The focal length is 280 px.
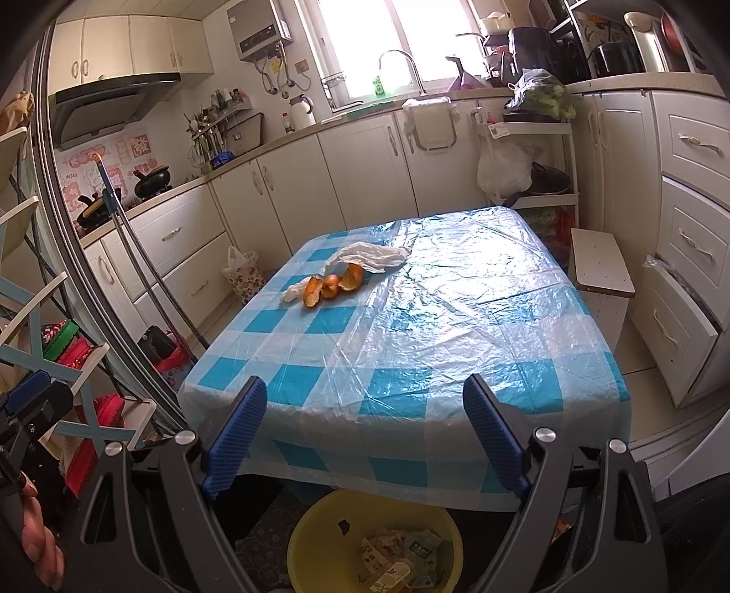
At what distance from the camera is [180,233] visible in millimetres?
1217

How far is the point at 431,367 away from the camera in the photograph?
0.250 metres

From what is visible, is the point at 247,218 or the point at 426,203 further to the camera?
the point at 247,218

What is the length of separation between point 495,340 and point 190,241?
5.055 feet

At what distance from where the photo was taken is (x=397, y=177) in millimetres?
1190

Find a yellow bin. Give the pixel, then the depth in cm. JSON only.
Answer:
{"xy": [374, 543], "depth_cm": 38.9}

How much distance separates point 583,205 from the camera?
0.826 meters

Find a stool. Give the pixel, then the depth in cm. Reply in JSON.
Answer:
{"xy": [600, 269], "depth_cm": 53.2}

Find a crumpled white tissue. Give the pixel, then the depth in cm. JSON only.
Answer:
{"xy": [370, 257], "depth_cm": 45.4}

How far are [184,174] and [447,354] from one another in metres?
2.336

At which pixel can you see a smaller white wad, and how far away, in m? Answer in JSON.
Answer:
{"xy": [294, 290], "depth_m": 0.436}

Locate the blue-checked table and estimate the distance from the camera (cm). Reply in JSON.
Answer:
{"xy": [411, 329], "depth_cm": 30.6}

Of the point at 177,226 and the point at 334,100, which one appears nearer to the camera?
the point at 177,226

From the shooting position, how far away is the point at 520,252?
37.7cm

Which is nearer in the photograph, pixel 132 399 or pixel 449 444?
pixel 449 444

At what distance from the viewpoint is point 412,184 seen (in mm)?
1186

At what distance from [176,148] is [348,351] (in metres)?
2.318

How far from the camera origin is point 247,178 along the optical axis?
4.377 feet

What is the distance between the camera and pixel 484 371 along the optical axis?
0.224 metres

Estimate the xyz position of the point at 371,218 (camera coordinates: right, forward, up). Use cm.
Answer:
(3.1, 134.3, 42.9)

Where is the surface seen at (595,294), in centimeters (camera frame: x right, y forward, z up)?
(55.5, 50.5, 2.7)

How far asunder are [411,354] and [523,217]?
946mm
